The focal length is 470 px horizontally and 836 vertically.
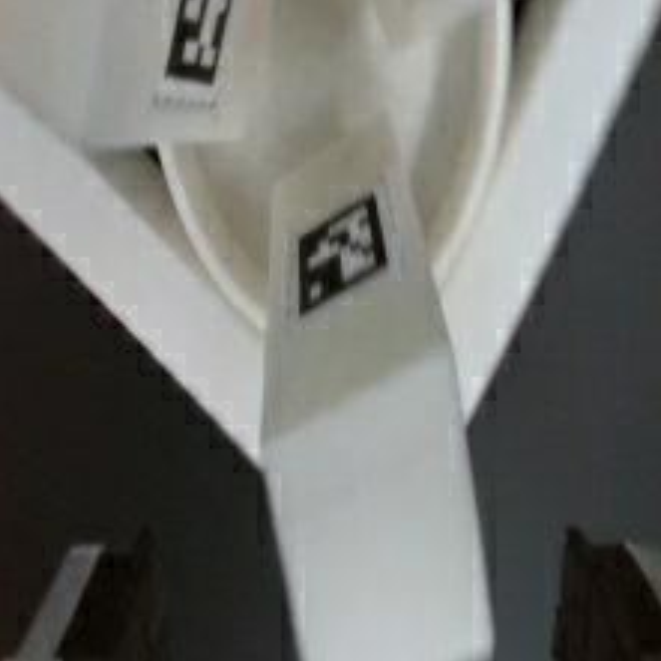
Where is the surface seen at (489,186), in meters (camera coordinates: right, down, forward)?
(0.046, -0.024, 0.138)

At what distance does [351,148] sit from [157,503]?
0.120 m

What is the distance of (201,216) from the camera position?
143mm

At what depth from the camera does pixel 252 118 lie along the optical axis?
0.155 meters

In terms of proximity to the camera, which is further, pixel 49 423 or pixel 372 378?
pixel 49 423

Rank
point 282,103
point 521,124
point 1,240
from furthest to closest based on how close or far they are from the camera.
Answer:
point 1,240 > point 282,103 > point 521,124

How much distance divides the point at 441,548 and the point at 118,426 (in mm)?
145

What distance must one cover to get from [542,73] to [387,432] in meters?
0.085

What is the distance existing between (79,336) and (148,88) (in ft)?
0.378

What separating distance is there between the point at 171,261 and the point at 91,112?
70mm

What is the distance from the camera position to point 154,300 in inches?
5.77

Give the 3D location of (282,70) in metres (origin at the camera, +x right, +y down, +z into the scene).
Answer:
(-0.015, -0.047, 0.152)

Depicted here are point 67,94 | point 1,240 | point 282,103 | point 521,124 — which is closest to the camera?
point 67,94

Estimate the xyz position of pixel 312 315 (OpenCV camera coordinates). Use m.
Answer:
(-0.004, -0.002, 0.100)

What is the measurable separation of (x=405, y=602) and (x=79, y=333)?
0.145 meters

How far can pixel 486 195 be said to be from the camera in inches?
5.44

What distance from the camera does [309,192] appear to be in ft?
0.422

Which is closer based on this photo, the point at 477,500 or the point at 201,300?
the point at 201,300

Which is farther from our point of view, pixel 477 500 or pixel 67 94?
pixel 477 500

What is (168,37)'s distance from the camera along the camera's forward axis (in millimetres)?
90

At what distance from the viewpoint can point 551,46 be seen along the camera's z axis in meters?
0.130

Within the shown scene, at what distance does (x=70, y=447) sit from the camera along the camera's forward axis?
190mm

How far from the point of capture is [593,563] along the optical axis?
7.5 centimetres
